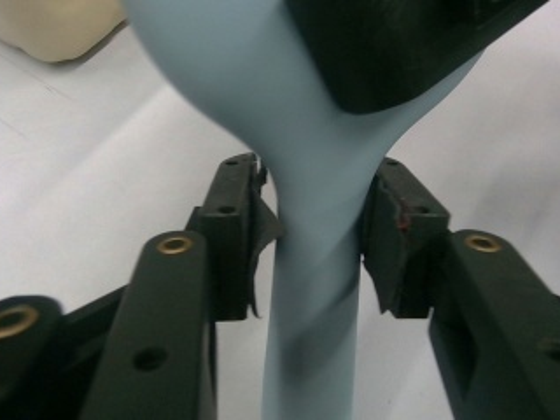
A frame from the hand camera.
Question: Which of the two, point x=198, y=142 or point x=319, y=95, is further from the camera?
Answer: point x=198, y=142

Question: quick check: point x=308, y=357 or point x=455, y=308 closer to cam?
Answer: point x=455, y=308

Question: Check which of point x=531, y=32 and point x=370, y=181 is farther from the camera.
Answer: point x=531, y=32

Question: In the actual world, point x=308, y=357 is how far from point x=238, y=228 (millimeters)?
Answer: approx. 46 millimeters

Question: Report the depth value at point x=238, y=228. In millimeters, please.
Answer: approx. 82 millimeters

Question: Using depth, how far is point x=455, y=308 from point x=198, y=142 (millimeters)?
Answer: approx. 161 millimeters

